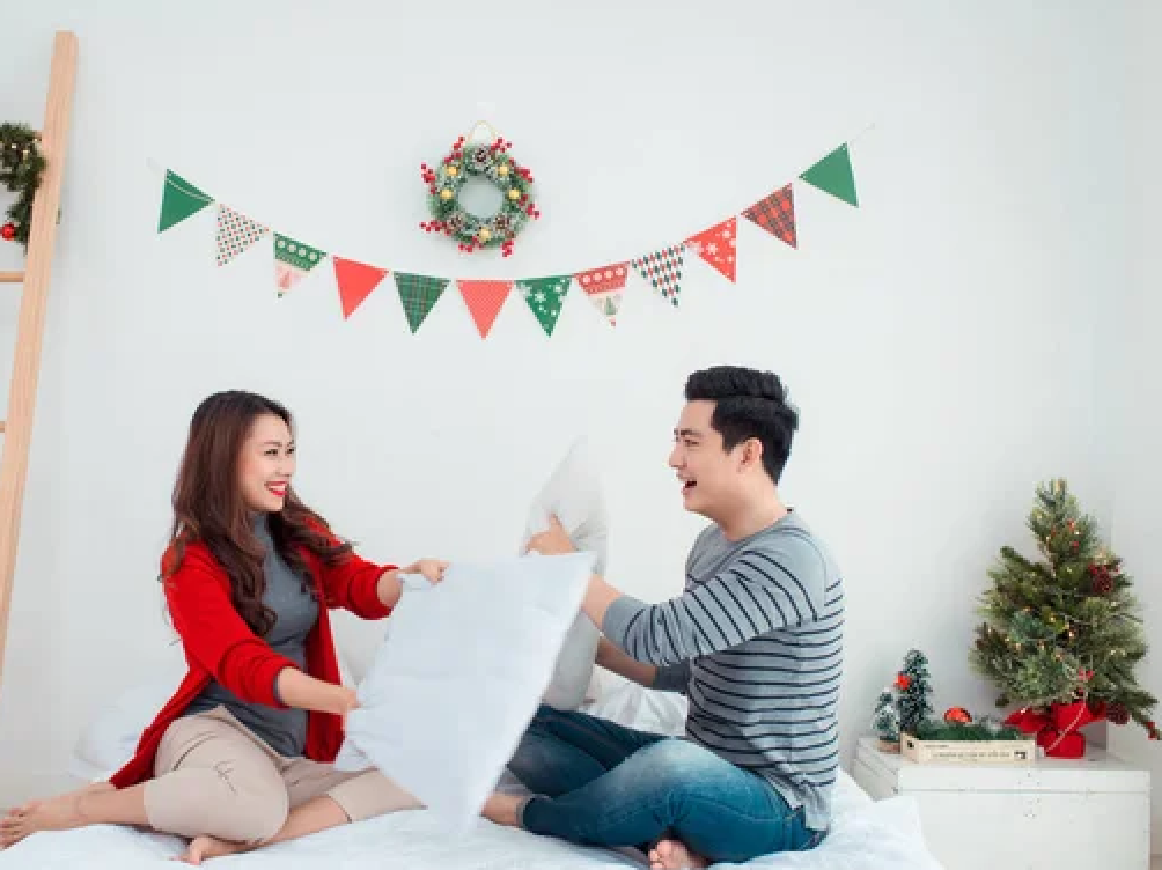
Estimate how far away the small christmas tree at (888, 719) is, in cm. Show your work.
Endpoints: (887, 687), (887, 742)
Physical size ≈ 13.8 cm
Size in pixels = 742 - 687 = 55 px
Focal length ≈ 1170 px
Depth = focal length × physical size / size in pixels = 1170 × 13.8 / 55 = 293.6 cm
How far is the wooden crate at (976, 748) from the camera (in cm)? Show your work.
Endpoints: (899, 748), (1037, 752)
Physical size ≈ 32.7 cm
Size in pixels = √((1037 - 899)² + (752 - 748)²) = 138 px
Depth = focal length × physical size / size in pixels = 1170 × 32.7 / 138 = 277.2 cm
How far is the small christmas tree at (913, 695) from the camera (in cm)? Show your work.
Endpoints: (908, 651), (918, 729)
Physical size ≈ 19.8 cm
Size in pixels = √((918 - 908)² + (729 - 651)²) = 79 px
Depth = focal length × physical size / size in pixels = 1170 × 19.8 / 79 = 293.2 cm
